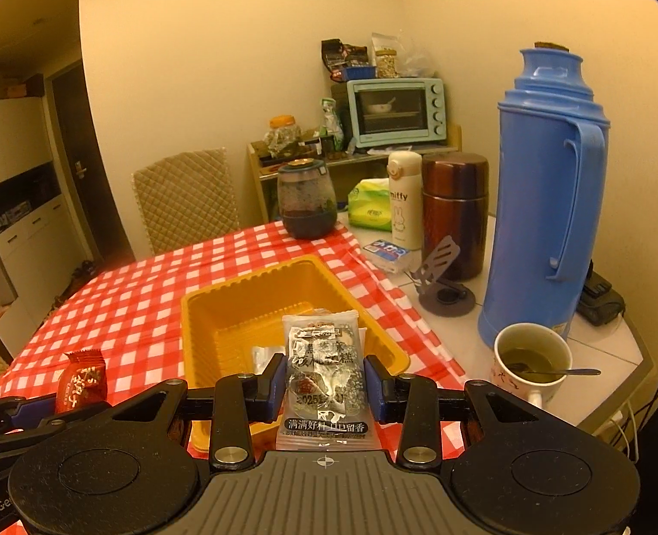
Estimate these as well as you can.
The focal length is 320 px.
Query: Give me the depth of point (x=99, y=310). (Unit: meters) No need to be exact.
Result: 0.56
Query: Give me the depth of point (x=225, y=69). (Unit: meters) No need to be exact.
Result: 1.23
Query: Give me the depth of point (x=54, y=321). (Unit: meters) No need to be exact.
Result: 0.54
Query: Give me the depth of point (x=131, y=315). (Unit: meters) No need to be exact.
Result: 0.53
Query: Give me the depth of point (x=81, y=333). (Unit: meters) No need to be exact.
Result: 0.49
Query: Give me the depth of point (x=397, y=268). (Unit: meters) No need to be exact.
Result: 0.53
